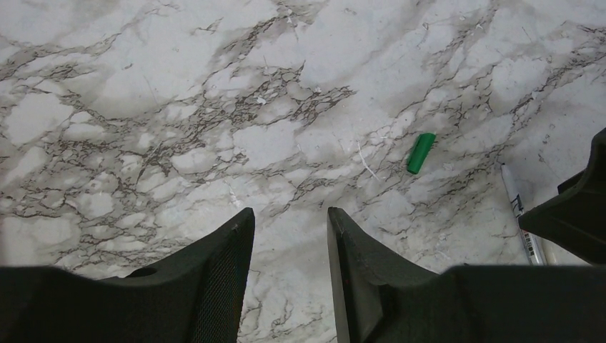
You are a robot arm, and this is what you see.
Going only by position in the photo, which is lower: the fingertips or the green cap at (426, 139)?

the fingertips

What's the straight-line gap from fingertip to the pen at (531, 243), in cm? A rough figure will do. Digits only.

28

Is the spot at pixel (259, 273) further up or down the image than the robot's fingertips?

down

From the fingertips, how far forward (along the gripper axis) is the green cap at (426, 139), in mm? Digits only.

131

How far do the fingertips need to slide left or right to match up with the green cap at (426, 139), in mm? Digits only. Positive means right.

123

